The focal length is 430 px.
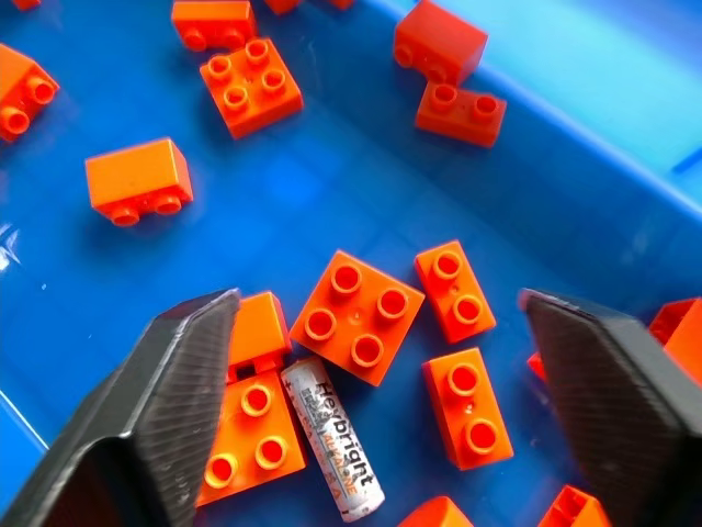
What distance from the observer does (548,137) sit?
0.16 m

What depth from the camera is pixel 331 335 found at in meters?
0.13

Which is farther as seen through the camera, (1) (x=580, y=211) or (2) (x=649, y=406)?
(1) (x=580, y=211)

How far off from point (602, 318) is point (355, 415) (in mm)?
85

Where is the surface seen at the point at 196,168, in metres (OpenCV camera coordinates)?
(-0.057, -0.036, 0.165)

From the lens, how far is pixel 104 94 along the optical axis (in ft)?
0.58

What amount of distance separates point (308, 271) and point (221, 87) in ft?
0.27

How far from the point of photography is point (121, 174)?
150 millimetres

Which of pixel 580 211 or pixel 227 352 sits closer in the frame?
pixel 227 352

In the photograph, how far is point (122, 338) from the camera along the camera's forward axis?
15.0 centimetres

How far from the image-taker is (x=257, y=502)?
132 millimetres

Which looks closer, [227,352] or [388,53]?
[227,352]

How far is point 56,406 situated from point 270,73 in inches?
5.50

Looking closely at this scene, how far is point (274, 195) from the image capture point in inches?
6.34

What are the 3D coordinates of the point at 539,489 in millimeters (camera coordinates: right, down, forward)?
(59, 69, 130)

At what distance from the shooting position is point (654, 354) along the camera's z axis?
6.7 cm

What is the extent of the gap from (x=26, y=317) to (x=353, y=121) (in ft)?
0.46

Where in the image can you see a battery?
[333, 452]
